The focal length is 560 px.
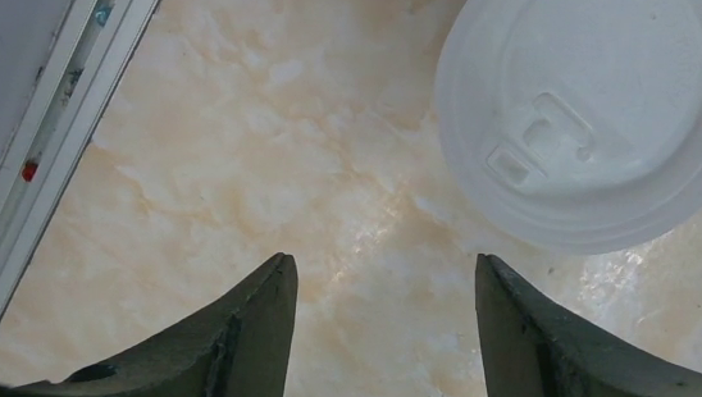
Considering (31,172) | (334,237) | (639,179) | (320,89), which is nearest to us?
(639,179)

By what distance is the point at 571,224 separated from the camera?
172 mm

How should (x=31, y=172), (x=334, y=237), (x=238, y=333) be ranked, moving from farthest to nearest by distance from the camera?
(x=31, y=172) > (x=334, y=237) > (x=238, y=333)

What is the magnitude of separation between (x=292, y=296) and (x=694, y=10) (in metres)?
0.132

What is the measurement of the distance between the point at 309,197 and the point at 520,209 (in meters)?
0.092

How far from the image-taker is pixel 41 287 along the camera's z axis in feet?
0.915

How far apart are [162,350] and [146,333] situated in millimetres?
206

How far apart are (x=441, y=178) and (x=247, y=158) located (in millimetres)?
80

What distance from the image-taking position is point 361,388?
0.260 metres

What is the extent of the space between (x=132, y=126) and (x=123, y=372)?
18.2cm

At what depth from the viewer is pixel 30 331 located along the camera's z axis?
0.291m

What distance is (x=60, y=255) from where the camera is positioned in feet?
0.885

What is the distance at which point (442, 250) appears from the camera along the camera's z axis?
0.228m

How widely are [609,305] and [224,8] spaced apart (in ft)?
0.634

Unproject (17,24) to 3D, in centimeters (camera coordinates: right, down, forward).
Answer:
(-14.1, -7.3, 24.1)

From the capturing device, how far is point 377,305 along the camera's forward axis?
243mm

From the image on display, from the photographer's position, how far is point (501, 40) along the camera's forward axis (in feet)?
0.525

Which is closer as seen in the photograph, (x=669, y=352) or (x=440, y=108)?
(x=440, y=108)

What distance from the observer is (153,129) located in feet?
0.779

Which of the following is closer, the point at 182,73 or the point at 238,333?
the point at 238,333

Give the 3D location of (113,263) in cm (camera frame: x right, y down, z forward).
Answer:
(-11.1, 3.0, 26.5)

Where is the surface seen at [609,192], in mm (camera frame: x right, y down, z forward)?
(81, -2, 168)

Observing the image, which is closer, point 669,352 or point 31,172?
point 669,352
